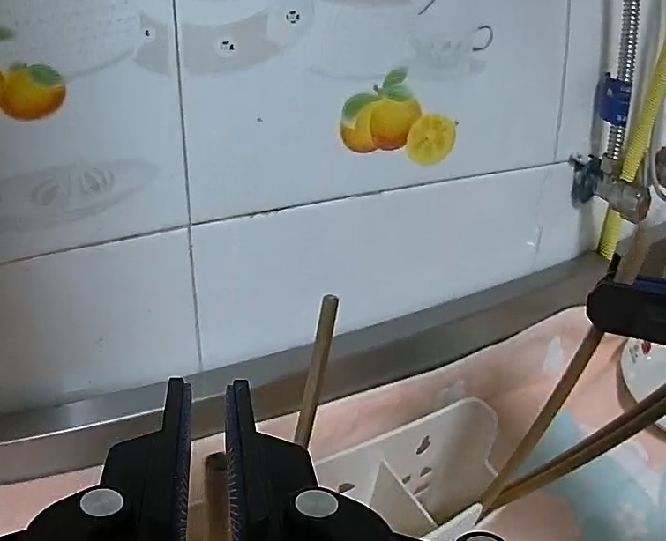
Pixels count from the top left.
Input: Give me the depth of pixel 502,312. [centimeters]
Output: 46.9
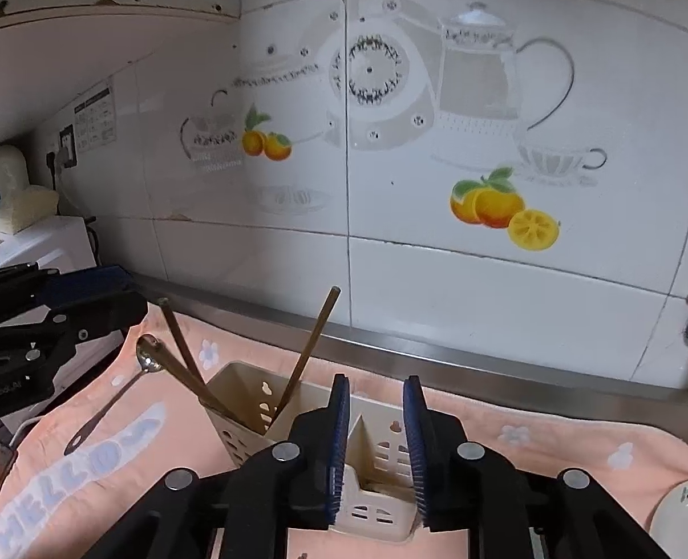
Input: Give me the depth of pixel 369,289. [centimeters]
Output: 37.0
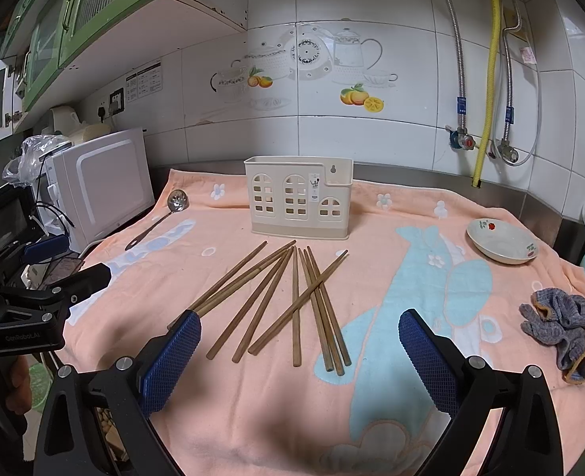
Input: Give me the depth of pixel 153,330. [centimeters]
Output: 25.9
